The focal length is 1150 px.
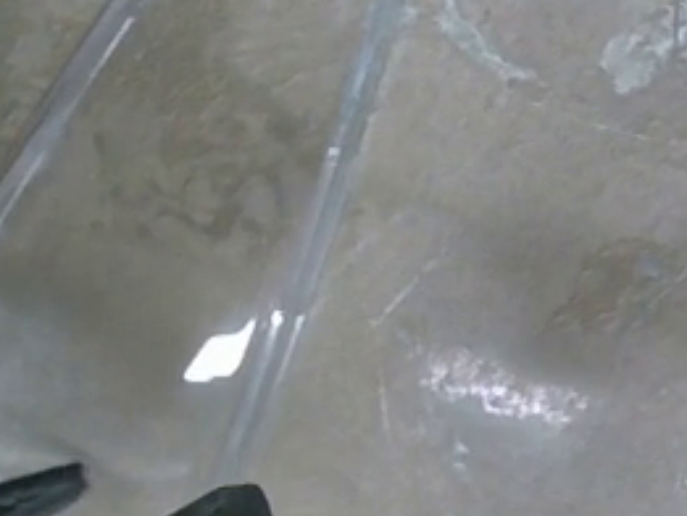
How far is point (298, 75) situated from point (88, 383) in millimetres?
79

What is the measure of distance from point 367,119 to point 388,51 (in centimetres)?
1.3

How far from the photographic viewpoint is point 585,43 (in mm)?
197

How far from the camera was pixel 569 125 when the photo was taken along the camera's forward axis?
20.1 centimetres

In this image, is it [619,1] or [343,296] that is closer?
[619,1]

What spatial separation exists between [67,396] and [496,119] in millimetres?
108

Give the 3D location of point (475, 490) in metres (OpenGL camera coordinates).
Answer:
(0.026, -0.045, -0.220)

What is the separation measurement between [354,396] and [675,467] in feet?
0.209

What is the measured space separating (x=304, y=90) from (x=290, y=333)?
0.152 feet

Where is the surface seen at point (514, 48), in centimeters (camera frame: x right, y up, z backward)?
(3.0, 3.6, -20.2)

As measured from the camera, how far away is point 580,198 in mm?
202

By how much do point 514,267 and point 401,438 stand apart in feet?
0.137

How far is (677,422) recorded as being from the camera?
20.3 centimetres

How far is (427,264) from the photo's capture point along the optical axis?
0.706 ft

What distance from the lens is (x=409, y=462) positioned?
0.224 metres

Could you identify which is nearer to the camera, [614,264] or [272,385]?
[614,264]

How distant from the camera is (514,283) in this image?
0.687 ft

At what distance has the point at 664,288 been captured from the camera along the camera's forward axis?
0.200 meters

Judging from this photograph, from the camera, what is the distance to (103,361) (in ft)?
0.803

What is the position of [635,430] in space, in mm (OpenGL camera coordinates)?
(54, -32, -206)
